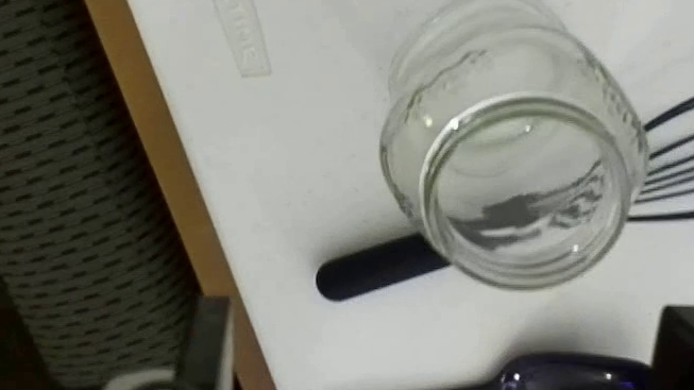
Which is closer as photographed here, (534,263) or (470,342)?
(534,263)

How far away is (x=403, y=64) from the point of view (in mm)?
395

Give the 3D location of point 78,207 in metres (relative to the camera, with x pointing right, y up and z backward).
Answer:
(-0.182, -0.009, -0.519)

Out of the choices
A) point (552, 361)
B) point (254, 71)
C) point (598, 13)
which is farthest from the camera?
point (552, 361)

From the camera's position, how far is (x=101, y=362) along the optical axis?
56.5 centimetres

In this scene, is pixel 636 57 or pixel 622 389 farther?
pixel 622 389

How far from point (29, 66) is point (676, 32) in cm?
37.0

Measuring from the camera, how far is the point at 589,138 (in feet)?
0.825

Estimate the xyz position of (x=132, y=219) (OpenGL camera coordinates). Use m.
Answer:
(-0.149, -0.017, -0.532)

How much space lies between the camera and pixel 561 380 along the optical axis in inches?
17.09

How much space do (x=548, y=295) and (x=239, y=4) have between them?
229 millimetres

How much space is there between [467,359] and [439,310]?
0.119ft

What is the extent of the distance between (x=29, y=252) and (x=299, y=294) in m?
0.211

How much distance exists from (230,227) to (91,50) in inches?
6.50

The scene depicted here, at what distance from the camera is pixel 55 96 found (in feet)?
1.626

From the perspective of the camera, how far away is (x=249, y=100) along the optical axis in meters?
0.415

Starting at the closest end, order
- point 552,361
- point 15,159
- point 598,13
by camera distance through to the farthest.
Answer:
point 598,13 → point 552,361 → point 15,159

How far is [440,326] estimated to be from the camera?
0.450 m

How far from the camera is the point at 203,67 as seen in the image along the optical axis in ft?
1.350

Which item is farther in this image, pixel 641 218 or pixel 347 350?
pixel 347 350

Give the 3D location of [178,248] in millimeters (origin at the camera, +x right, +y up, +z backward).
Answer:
(-125, -39, -567)

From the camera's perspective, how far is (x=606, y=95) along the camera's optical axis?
0.841 ft

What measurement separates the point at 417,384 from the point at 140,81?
0.798 ft
